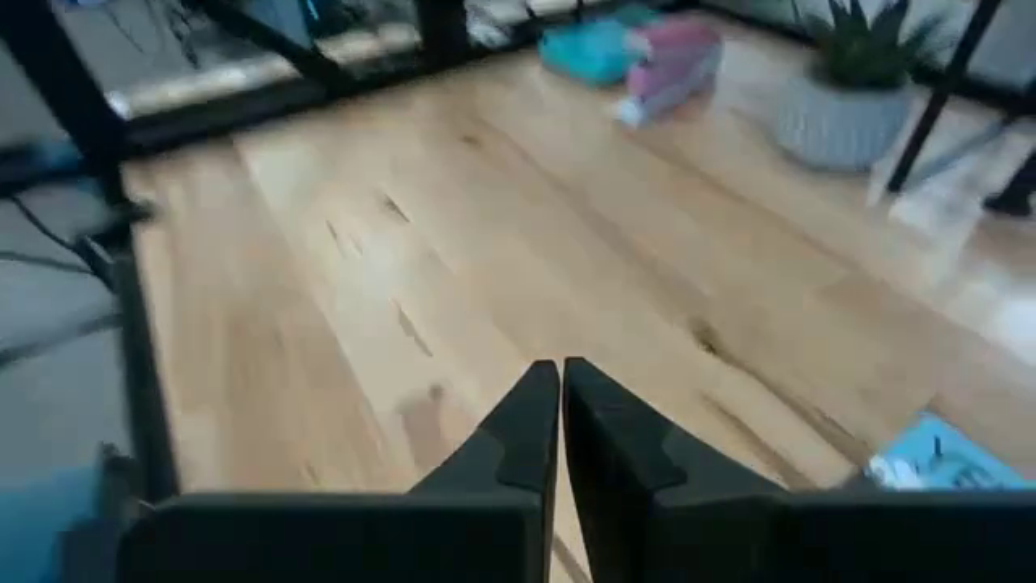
Which side, right or left, should the arm veer to deliberately nudge the pink stapler?
right
Suppose the picture is rotated 270 degrees clockwise. Is the pink stapler then in the bottom or top half?
top
